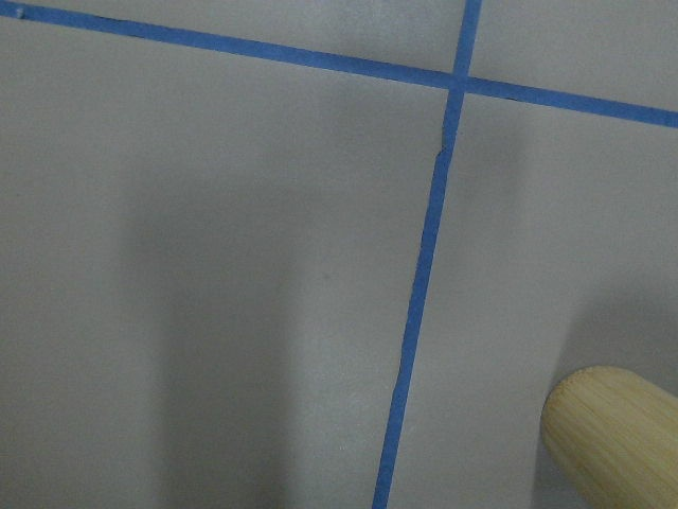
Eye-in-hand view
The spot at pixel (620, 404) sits 0.274 metres from the camera.
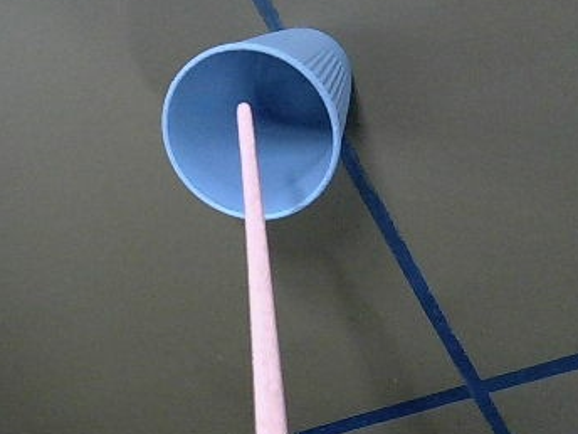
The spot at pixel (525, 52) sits 0.405 metres from the camera.
